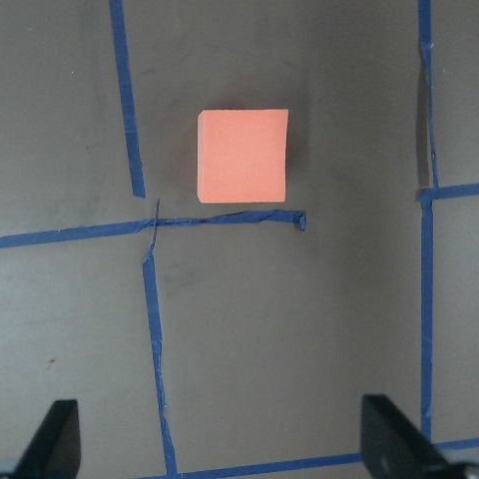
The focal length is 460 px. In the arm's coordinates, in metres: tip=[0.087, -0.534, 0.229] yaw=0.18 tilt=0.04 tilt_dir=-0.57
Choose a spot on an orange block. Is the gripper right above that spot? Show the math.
Orange block: pixel (241, 142)
Going straight down, the gripper lands at: (191, 272)
Offset right in the image ≈ 0.034 m
Offset up in the image ≈ 0.104 m
Image right, in the arm's axes = (cos(yaw), sin(yaw)) = (cos(0.18), sin(0.18)) = (0.984, 0.179)
Image up, in the arm's axes = (-sin(yaw), cos(yaw)) = (-0.179, 0.984)
Move = offset right · image right + offset up · image up = 0.034 · (0.984, 0.179) + 0.104 · (-0.179, 0.984) = (0.015, 0.108) m
Target = tip + move = (0.087, -0.534) + (0.015, 0.108) = (0.102, -0.426) m
Length of the move = √(0.015² + 0.108²) = 0.109 m
Lined up (within 0.02 m)? 0.109 ≥ 0.02, so no
